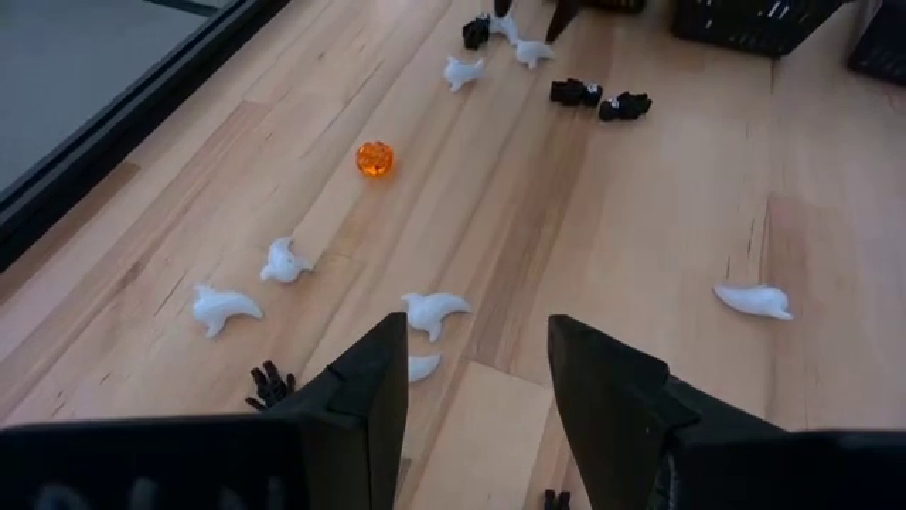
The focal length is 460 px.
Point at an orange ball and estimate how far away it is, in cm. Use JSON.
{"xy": [375, 153], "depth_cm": 27.9}
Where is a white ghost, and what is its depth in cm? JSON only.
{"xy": [759, 299], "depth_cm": 23.1}
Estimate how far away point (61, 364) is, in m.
0.218
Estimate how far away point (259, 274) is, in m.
0.244
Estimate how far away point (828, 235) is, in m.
0.259
